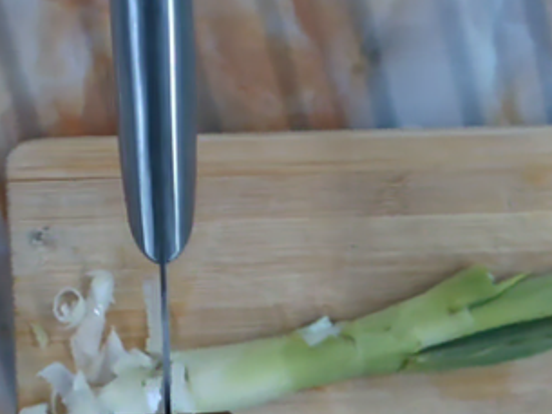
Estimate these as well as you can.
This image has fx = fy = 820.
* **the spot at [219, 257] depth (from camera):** 370 mm.
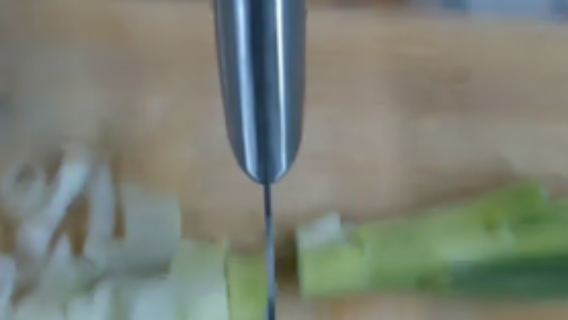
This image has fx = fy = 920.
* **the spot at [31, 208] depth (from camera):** 335 mm.
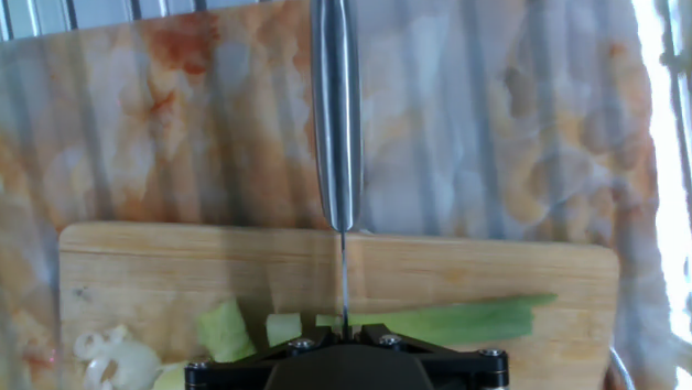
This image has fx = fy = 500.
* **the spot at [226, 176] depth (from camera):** 311 mm.
